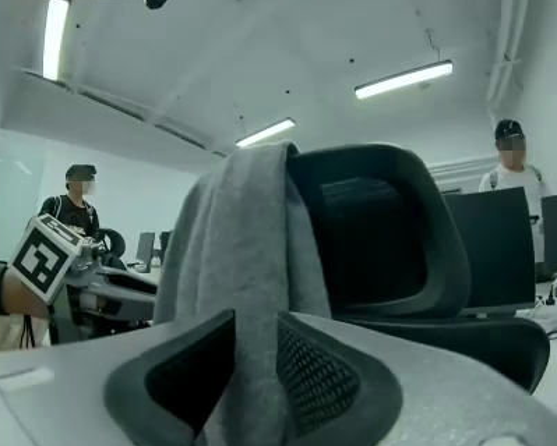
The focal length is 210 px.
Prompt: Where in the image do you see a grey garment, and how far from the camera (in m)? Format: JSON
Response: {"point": [243, 237], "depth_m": 0.14}

